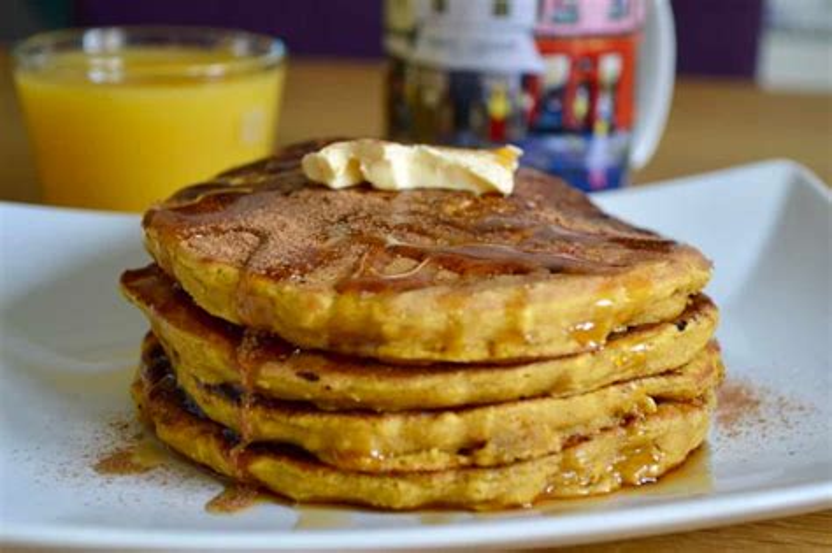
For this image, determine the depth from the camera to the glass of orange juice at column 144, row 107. ~60.7 centimeters
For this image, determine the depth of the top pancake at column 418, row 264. ~39.8 centimeters
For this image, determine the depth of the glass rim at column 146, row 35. ~66.6 centimeters
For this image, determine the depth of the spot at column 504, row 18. ~59.1 centimeters
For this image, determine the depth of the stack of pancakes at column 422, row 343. ~38.1 centimeters
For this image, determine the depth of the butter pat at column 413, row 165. ~44.8 centimeters
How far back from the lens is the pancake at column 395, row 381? ~38.1 centimeters
